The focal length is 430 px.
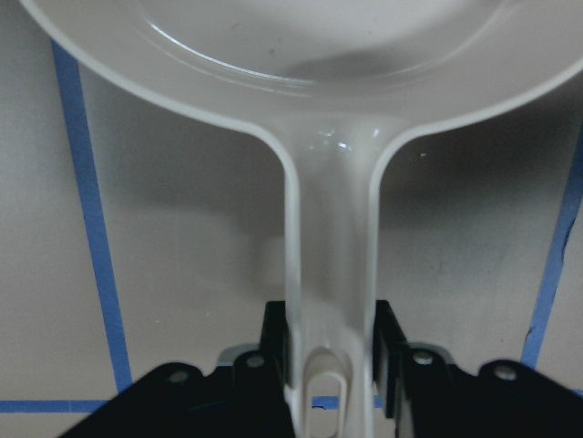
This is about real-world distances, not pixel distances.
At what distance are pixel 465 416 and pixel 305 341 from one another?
0.08 metres

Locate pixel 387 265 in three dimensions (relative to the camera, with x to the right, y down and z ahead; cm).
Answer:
(4.7, 2.5, 22.4)

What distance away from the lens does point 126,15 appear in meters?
0.17

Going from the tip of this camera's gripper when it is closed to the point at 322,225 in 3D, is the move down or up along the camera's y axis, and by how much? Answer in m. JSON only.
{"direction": "up", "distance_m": 0.036}

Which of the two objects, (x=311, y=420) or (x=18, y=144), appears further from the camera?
(x=311, y=420)

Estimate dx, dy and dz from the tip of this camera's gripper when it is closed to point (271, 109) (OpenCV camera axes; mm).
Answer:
(-22, -80, 2)

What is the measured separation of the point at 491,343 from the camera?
0.24 metres

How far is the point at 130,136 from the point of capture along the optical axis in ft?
0.64

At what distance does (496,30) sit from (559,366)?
19.8cm

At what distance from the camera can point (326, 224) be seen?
15.4 centimetres

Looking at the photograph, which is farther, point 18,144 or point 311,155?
point 18,144

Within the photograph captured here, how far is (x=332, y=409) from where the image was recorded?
0.26m

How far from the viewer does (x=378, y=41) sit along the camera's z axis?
0.589ft

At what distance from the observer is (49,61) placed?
0.18 metres

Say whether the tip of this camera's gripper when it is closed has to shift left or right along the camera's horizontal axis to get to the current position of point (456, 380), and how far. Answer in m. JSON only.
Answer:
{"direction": "right", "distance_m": 0.026}

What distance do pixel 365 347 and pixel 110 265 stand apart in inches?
5.59

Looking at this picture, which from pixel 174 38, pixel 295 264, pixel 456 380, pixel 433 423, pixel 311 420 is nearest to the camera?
pixel 433 423

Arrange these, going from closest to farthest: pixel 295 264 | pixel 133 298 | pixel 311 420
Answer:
pixel 295 264 → pixel 133 298 → pixel 311 420

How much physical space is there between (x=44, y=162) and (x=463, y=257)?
0.696 feet

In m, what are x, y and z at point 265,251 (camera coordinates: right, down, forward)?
(-0.017, 0.017, 0.219)

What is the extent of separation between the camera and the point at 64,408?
254 mm

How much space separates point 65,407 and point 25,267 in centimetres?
9.4

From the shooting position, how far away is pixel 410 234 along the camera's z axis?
0.22m

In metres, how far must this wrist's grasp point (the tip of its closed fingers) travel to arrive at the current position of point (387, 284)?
0.08

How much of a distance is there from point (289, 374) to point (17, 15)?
0.18 meters

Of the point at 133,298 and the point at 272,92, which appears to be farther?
the point at 133,298

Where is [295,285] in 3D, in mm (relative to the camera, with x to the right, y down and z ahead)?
(-1, 22, 142)
